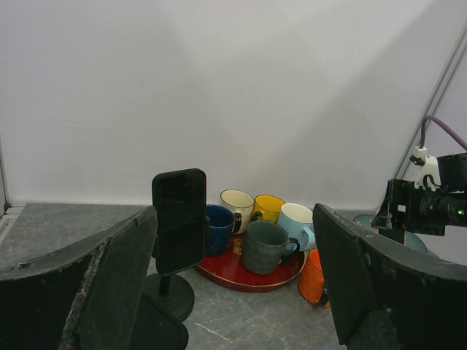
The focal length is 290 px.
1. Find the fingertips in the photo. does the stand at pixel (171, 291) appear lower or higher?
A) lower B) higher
A
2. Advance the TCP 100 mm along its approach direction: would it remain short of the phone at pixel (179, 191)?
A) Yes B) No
A
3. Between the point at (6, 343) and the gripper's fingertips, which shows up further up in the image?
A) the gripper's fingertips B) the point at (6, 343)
A
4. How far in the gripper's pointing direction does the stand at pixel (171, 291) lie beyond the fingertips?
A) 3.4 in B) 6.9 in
A
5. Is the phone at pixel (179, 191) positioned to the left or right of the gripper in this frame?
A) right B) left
B
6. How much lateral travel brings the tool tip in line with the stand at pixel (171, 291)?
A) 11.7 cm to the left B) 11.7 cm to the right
A
